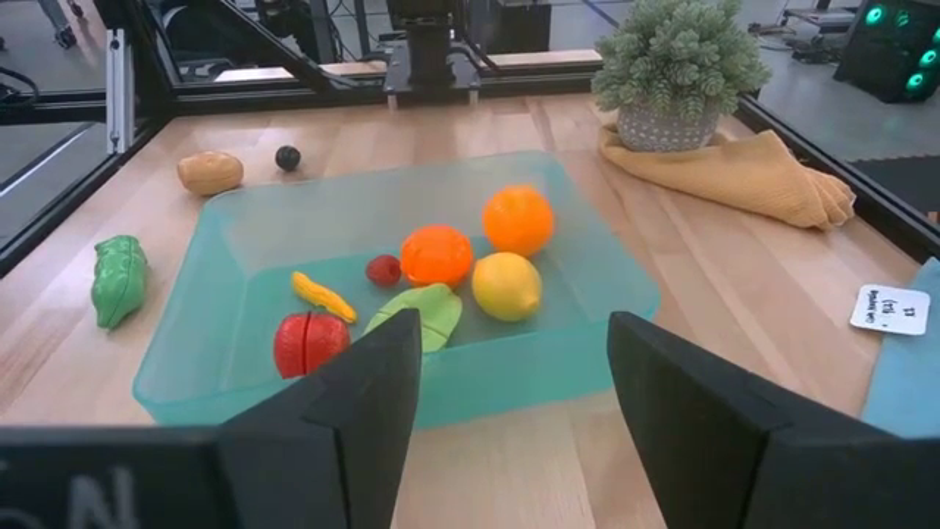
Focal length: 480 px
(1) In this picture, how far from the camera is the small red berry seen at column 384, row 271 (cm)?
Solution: The camera sees the small red berry seen at column 384, row 271 at a depth of 34.3 centimeters.
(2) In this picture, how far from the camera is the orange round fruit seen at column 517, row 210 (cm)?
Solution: The camera sees the orange round fruit seen at column 517, row 210 at a depth of 34.2 centimeters.
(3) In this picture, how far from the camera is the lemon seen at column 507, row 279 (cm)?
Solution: The camera sees the lemon seen at column 507, row 279 at a depth of 29.8 centimeters.
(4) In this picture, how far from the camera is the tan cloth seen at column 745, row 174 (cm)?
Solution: The camera sees the tan cloth seen at column 745, row 174 at a depth of 41.5 centimeters.
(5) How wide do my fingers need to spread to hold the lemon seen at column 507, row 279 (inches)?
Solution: The width across the lemon seen at column 507, row 279 works out to 1.7 inches.
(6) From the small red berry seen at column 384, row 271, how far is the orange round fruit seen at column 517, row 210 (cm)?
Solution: Going straight from the small red berry seen at column 384, row 271 to the orange round fruit seen at column 517, row 210 covers 10.6 centimeters.
